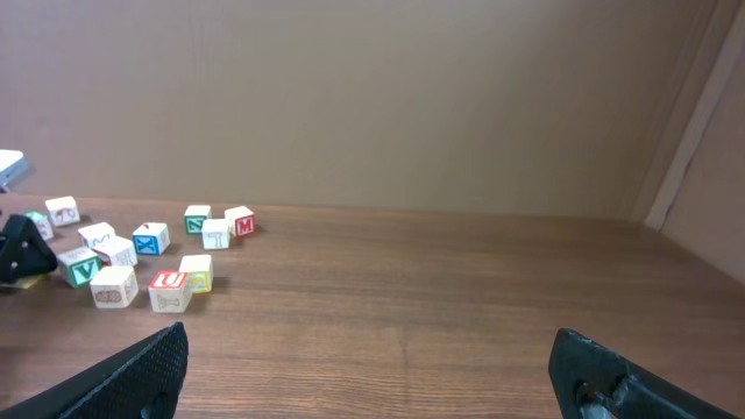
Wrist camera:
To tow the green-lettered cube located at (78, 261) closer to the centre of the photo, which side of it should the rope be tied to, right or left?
Right
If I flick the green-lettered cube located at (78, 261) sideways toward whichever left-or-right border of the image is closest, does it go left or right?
Left
